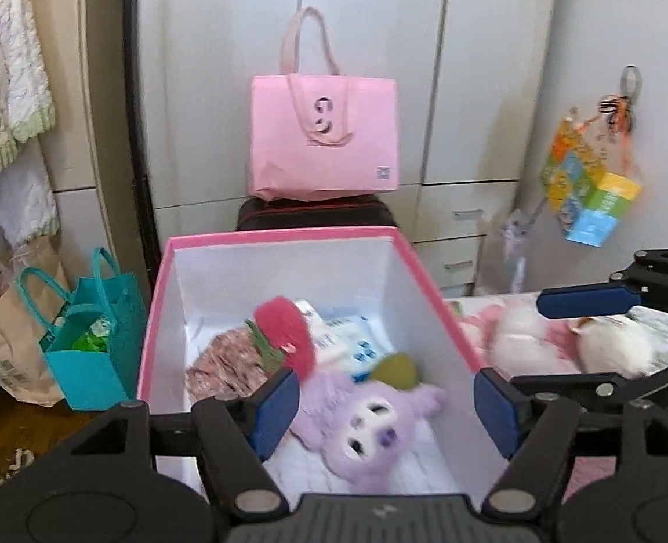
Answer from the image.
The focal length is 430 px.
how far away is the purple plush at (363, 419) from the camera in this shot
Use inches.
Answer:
Roughly 11.4 in from the viewpoint.
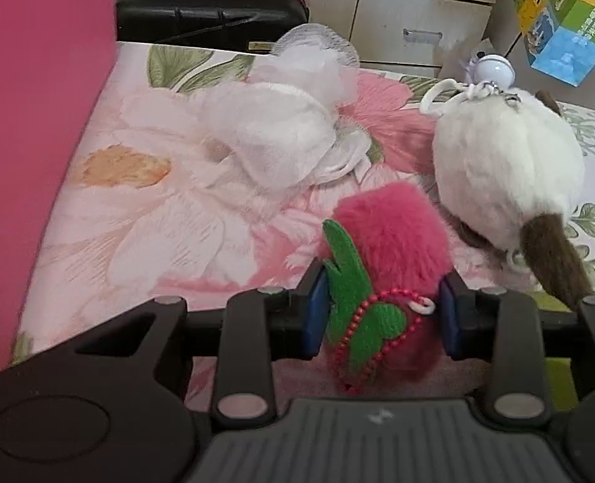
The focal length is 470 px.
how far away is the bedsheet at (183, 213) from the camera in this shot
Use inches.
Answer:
Roughly 8.1 in from the viewpoint.
